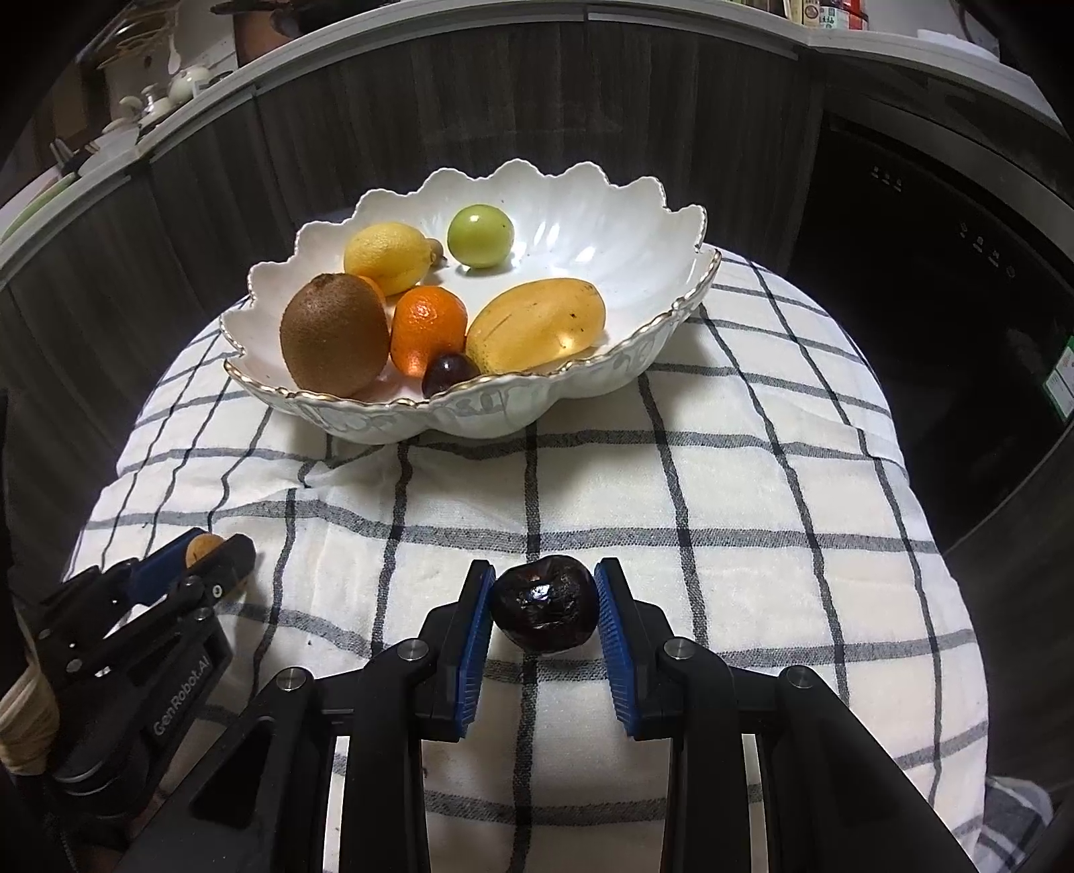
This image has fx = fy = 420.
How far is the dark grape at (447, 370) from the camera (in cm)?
19.4
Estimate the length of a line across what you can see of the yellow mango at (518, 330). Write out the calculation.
True size ≈ 7.2 cm
Opposite edges: (465, 344), (605, 309)
Size in the image = sqrt((605 - 465)^2 + (344 - 309)^2) = 144 px
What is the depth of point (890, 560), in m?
0.140
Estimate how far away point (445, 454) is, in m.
0.188
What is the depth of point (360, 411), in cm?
12.8
